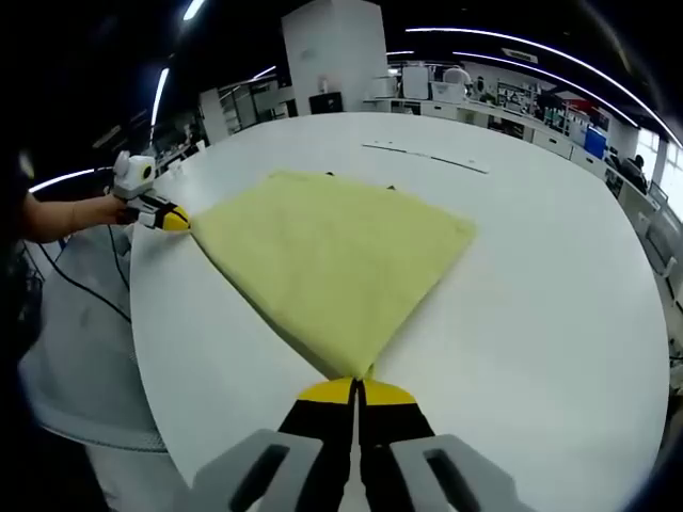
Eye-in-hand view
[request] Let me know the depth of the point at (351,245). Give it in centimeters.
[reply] 21.0 centimeters
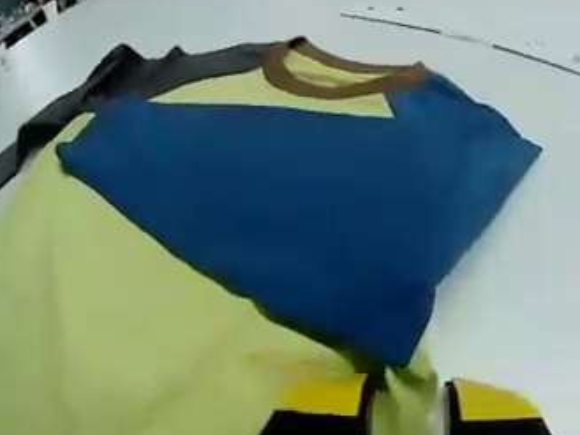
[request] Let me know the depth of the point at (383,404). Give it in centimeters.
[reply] 11.3 centimeters
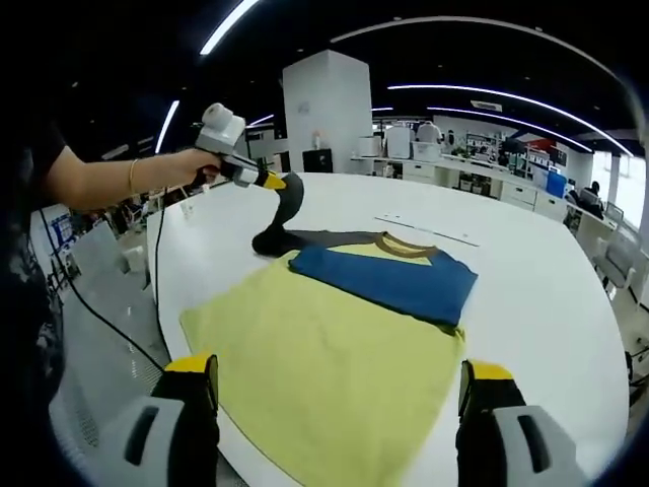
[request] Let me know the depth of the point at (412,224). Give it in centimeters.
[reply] 53.9 centimeters
